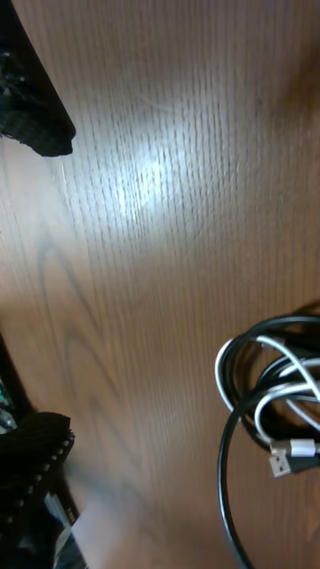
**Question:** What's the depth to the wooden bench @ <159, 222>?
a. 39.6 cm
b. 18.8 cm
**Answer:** b. 18.8 cm

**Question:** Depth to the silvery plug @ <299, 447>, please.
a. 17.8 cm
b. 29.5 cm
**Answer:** a. 17.8 cm

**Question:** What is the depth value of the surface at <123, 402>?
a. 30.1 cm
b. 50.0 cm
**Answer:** a. 30.1 cm

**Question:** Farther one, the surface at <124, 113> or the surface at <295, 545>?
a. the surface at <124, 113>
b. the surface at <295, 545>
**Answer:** b. the surface at <295, 545>

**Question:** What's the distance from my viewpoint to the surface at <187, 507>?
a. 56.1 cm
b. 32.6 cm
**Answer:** b. 32.6 cm

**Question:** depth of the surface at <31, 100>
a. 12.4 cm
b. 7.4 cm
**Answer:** b. 7.4 cm

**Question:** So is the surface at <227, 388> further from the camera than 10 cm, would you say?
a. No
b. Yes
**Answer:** b. Yes

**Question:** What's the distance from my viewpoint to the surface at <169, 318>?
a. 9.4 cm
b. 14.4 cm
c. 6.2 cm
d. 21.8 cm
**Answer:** d. 21.8 cm

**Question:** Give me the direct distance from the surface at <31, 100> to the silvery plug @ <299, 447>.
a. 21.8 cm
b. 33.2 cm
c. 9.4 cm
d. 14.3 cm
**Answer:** a. 21.8 cm

